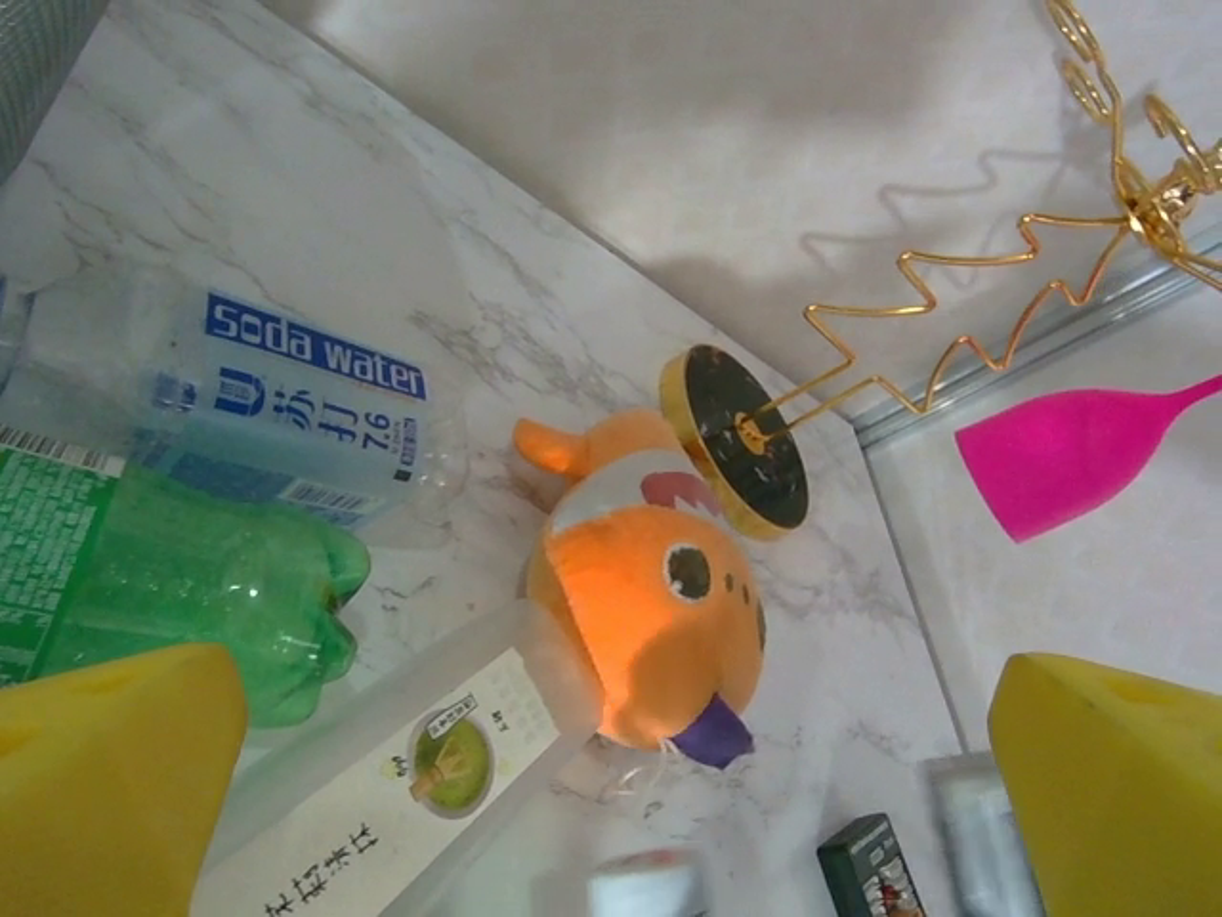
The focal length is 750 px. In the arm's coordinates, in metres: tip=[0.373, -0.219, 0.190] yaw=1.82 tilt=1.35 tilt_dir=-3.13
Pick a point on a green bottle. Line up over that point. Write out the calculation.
Green bottle: at (125, 562)
Spot straight below the gripper: (210, 849)
Error right in the image ≈ -0.040 m
Error up in the image ≈ 0.053 m
Image right, in the arm's axes = (cos(yaw), sin(yaw)) = (cos(1.82), sin(1.82)) = (-0.247, 0.969)
Image up, in the arm's axes = (-sin(yaw), cos(yaw)) = (-0.969, -0.247)
Move = error right · image right + error up · image up = -0.040 · (-0.247, 0.969) + 0.053 · (-0.969, -0.247) = (-0.041, -0.052) m
Target = tip + move = (0.373, -0.219) + (-0.041, -0.052) = (0.332, -0.271) m
Distance to move = √((-0.041)² + (-0.052)²) = 0.066 m
Lined up before the move (within 0.02 m)? 0.066 ≥ 0.02, so no
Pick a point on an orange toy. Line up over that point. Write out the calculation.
Orange toy: at (638, 564)
Spot straight below the gripper: (210, 849)
Error right in the image ≈ 0.108 m
Error up in the image ≈ 0.112 m
Image right, in the arm's axes = (cos(yaw), sin(yaw)) = (cos(1.82), sin(1.82)) = (-0.247, 0.969)
Image up, in the arm's axes = (-sin(yaw), cos(yaw)) = (-0.969, -0.247)
Move = error right · image right + error up · image up = 0.108 · (-0.247, 0.969) + 0.112 · (-0.969, -0.247) = (-0.135, 0.077) m
Target = tip + move = (0.373, -0.219) + (-0.135, 0.077) = (0.238, -0.142) m
Distance to move = √((-0.135)² + 0.077²) = 0.155 m
Lined up before the move (within 0.02 m)? 0.155 ≥ 0.02, so no
